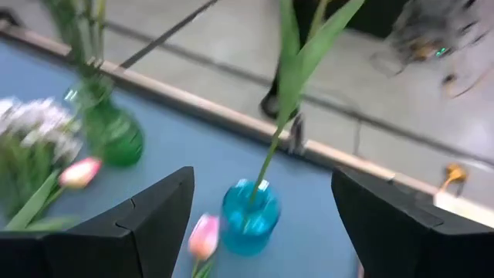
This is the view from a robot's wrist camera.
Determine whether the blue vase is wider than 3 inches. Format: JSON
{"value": false}

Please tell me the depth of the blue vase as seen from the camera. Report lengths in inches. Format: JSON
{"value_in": 10.0}

